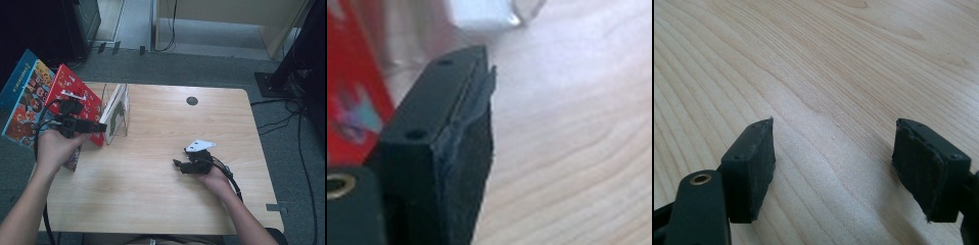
(1) Camera-to-surface at <542, 155> range, in mm? Roughly is fine.
Solution: 276 mm
(2) What's the depth to the surface at <524, 120>, in mm? Roughly is fine.
Solution: 278 mm
(3) How far off is the surface at <360, 57> from whoever took this picture, in mm? Roughly is fine.
Solution: 253 mm
(4) distance from the surface at <404, 69> to the surface at <524, 120>, in mm? Roughly is fine.
Solution: 64 mm
(5) Need depth of the surface at <587, 120> from the camera. Measure in mm. Roughly is fine.
Solution: 283 mm
